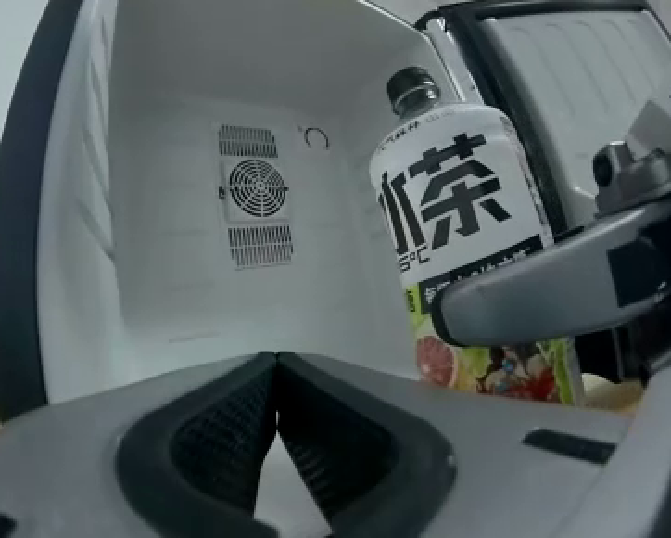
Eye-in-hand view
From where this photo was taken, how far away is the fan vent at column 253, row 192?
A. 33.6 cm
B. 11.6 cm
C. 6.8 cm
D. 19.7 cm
A
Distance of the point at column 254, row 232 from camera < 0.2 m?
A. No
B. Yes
A
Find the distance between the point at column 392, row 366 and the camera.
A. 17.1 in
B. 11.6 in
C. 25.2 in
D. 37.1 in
A
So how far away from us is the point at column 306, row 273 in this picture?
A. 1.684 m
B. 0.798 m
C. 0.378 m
C
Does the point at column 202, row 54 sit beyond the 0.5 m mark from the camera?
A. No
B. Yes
A
